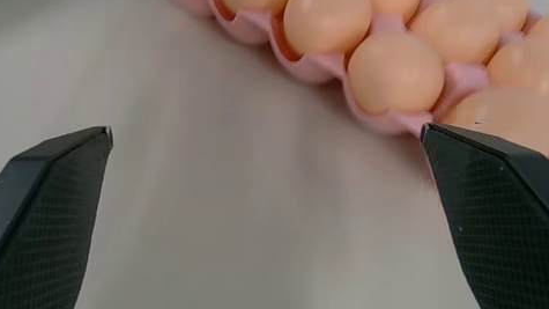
- Measured side to side, is the egg located at (395, 71) larger than 3 centimetres?
- Yes.
